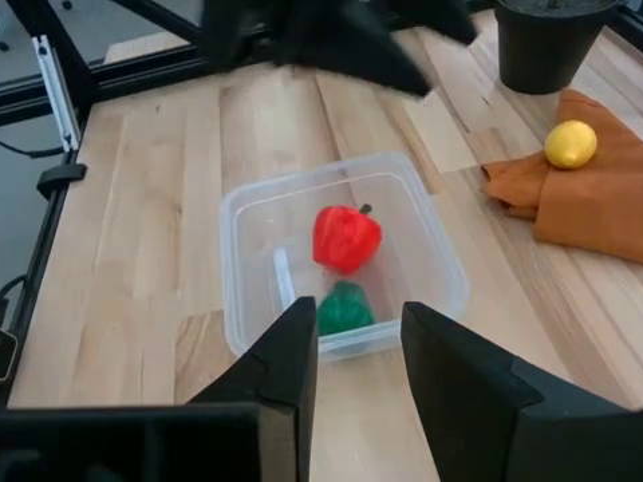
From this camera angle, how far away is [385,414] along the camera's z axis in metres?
0.315

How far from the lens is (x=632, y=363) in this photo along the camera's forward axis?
31.3cm

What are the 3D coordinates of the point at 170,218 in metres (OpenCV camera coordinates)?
(-0.164, -0.024, 0.472)

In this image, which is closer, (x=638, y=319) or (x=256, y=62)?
(x=638, y=319)

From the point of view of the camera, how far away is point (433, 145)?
1.595 feet

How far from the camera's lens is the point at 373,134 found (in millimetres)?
512

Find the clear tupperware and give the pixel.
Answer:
(288, 201)

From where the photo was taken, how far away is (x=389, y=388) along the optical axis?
325 mm

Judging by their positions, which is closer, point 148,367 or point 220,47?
point 220,47

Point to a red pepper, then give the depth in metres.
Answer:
[347,234], 0.357 metres

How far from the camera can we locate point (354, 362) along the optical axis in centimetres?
34.3

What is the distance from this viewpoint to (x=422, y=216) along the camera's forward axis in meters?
0.341

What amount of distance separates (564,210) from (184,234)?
1.184ft

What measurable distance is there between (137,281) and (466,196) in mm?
336

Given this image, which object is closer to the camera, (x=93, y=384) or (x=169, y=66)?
(x=93, y=384)

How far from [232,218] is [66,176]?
0.991ft

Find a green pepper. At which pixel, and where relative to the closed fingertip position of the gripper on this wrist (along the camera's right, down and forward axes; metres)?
(344, 308), offset (0.008, 0.030, 0.209)

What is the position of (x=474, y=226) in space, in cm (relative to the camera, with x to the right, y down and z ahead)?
(14.3, -1.3, 40.8)

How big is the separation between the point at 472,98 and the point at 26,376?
0.551 metres

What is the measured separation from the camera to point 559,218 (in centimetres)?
37.2
